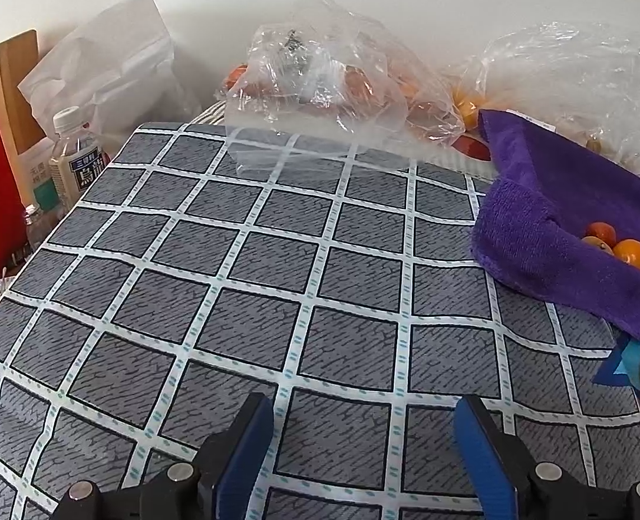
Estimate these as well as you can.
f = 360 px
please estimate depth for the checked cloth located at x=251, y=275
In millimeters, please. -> 166 mm
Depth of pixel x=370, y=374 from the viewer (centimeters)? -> 13.2 cm
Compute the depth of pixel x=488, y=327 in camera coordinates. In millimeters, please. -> 146 mm
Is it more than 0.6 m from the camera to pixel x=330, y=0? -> No
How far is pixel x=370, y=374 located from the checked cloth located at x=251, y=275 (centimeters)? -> 7.1 cm
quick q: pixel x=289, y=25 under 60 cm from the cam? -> Yes
